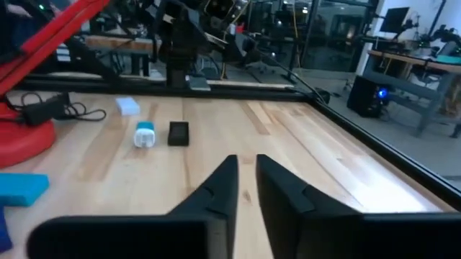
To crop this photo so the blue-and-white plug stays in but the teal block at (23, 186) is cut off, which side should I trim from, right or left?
Left.
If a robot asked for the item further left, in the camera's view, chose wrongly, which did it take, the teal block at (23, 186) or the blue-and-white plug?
The blue-and-white plug.
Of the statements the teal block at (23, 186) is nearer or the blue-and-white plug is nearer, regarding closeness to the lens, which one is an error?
The blue-and-white plug is nearer.
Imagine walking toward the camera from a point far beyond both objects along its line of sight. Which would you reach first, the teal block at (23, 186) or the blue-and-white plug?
The blue-and-white plug.
